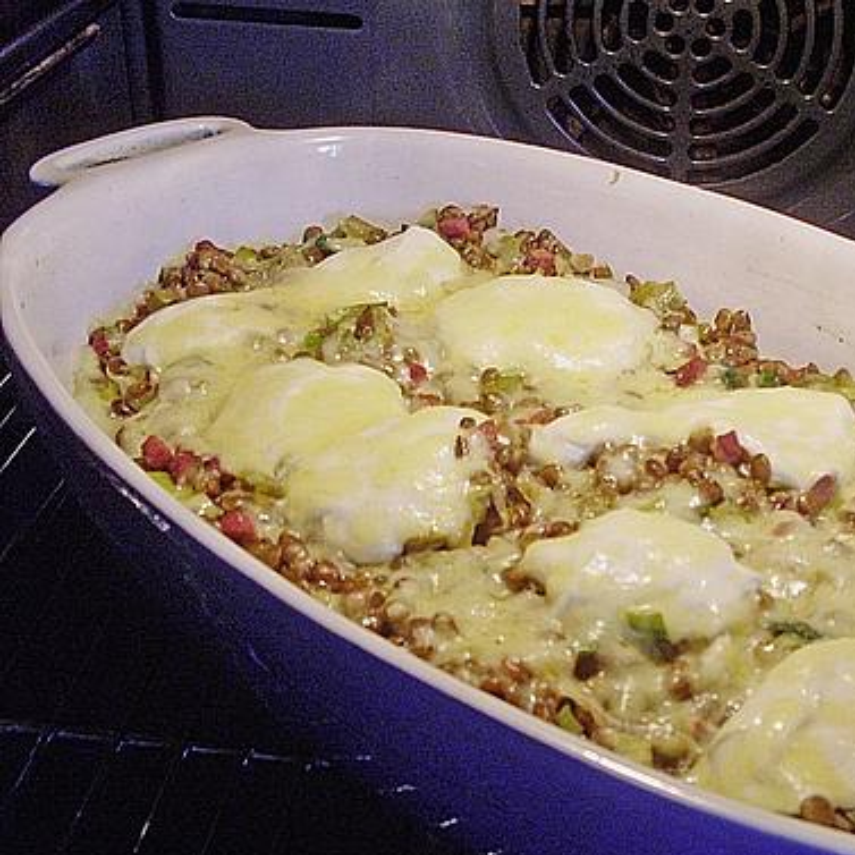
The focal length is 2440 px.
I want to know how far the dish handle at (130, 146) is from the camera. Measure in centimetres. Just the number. 66.3
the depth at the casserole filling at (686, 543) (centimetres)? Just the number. 54.9
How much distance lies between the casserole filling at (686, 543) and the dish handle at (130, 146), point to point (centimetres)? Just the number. 21.5
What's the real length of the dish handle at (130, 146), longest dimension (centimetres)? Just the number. 6.0
